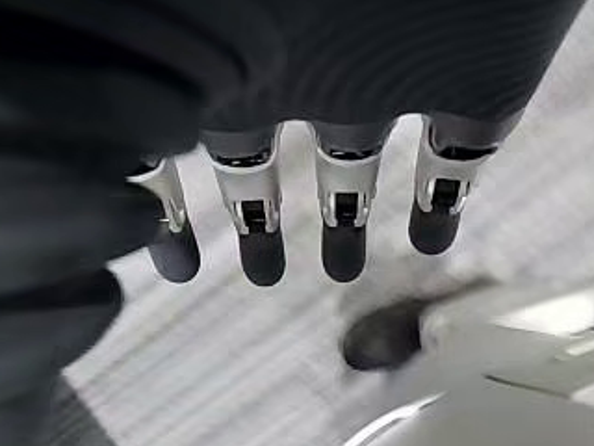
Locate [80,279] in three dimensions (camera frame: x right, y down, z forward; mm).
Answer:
(-25, 7, 70)

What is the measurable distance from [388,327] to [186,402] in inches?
9.62

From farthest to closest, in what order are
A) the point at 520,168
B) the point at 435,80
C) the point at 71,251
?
the point at 520,168 → the point at 435,80 → the point at 71,251

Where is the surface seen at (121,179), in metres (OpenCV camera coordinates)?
(-0.019, -0.004, 0.066)

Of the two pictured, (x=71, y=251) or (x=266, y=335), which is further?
(x=266, y=335)

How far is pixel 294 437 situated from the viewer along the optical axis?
62.3 centimetres

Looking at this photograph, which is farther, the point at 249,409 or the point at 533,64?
the point at 249,409

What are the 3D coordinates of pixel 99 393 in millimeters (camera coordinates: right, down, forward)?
(-231, 198, 672)

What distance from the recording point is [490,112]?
0.331 ft

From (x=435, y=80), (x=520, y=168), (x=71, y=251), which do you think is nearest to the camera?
(x=71, y=251)

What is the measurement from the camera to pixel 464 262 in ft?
2.012

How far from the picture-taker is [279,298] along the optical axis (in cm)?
62.9

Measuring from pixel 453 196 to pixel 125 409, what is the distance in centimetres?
60.1

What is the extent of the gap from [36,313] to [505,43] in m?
0.067

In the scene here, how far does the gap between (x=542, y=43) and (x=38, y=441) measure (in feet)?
0.288

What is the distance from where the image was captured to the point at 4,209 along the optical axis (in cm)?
5.9

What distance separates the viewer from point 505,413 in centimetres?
17.5

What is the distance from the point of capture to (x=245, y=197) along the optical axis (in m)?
0.162

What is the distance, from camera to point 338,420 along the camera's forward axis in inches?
24.10

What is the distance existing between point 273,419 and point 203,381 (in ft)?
0.294

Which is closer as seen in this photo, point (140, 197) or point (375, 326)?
point (140, 197)

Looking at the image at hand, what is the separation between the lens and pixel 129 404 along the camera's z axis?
0.663 metres
